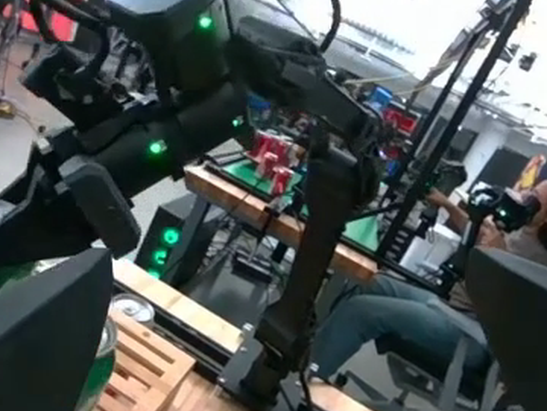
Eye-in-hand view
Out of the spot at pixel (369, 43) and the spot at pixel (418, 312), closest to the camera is the spot at pixel (418, 312).
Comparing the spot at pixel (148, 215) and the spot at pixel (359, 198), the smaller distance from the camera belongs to the spot at pixel (359, 198).
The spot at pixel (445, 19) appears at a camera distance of 482 cm.
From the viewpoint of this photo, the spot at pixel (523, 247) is 194 cm away.
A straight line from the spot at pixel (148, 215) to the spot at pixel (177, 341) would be 264 cm long.
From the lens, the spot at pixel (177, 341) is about 80 cm away.
